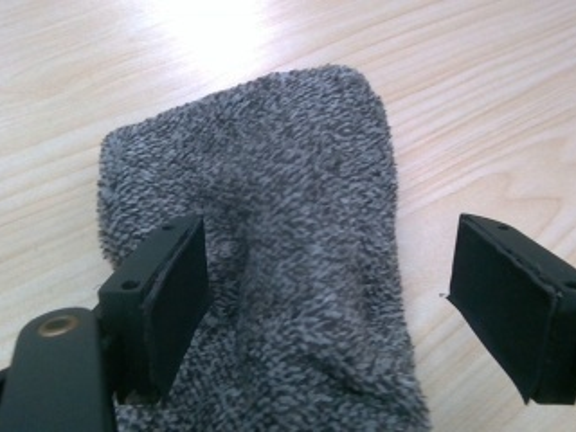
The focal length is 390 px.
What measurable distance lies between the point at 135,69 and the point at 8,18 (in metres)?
0.082

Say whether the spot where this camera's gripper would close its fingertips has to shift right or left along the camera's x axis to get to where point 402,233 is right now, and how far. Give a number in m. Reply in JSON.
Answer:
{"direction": "right", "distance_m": 0.036}

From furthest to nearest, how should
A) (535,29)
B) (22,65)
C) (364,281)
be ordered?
(535,29) > (22,65) > (364,281)

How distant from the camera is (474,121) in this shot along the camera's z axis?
7.44 inches

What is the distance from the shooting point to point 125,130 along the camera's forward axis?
13.3 centimetres

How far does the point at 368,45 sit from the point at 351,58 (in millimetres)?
15

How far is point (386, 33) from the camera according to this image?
8.61 inches

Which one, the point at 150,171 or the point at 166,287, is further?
the point at 150,171

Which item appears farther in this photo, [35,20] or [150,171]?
[35,20]

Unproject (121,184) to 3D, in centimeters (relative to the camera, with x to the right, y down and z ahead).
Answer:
(-5.1, -1.0, 11.9)

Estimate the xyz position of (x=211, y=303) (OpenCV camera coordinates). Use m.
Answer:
(-0.020, 0.023, 0.101)

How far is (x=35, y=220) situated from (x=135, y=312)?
0.118 meters

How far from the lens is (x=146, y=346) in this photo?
0.066 m

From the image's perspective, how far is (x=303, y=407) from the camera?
0.089 meters

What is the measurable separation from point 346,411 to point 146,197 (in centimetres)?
8.2

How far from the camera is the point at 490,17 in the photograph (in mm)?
230

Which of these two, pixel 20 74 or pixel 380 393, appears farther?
pixel 20 74

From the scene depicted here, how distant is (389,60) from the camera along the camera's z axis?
0.208 metres

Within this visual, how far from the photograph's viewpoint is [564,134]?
187mm

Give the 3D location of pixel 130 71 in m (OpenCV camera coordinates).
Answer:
(-0.079, -0.073, 0.196)

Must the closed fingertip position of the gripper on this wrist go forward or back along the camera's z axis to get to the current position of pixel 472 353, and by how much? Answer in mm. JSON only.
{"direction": "forward", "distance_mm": 23}

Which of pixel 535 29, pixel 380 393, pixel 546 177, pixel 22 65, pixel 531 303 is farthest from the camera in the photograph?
pixel 535 29

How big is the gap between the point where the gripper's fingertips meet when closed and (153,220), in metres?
0.052

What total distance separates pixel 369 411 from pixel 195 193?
0.079 m

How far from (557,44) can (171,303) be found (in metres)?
0.256

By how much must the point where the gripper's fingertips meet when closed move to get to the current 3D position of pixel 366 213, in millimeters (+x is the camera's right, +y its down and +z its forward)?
(13, -8, 5)

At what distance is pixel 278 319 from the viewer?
0.310ft
